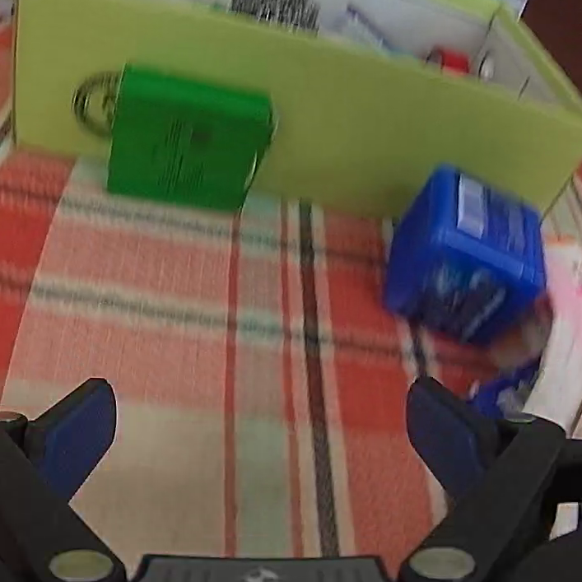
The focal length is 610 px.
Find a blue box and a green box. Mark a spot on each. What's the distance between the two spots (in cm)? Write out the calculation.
Blue box: pixel (466, 258), depth: about 23.4 cm
Green box: pixel (185, 151), depth: about 25.2 cm
Offset in the image plane: about 12.1 cm
Depth offset = 25.2 - 23.4 = 1.8 cm
Straight-line distance = sqrt(offset in the image plane^2 + depth offset^2) = sqrt(12.1^2 + 1.8^2) = 12.2 cm
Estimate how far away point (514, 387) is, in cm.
22.0
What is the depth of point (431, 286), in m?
0.247
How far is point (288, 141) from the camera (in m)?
0.274
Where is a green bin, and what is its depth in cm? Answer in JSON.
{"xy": [351, 126], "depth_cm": 26.8}
